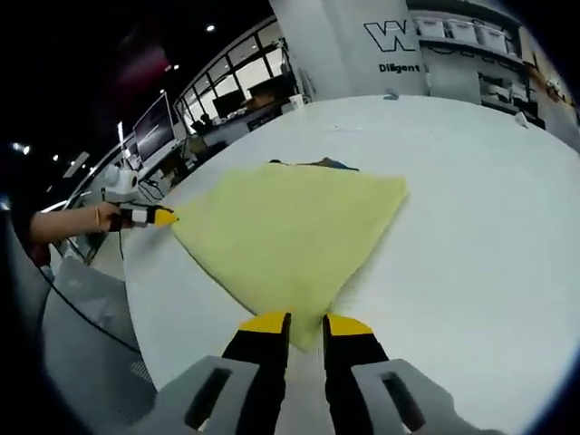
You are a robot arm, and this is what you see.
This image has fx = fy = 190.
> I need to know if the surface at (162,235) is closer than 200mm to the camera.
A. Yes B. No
B.
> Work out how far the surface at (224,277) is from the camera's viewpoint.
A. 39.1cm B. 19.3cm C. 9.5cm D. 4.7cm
B.
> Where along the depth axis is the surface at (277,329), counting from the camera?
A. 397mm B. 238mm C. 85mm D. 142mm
C.
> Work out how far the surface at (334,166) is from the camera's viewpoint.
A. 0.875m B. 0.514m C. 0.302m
C.
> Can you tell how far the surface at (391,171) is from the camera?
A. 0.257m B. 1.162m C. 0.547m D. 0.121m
A.
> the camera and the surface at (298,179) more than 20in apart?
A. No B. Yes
A.
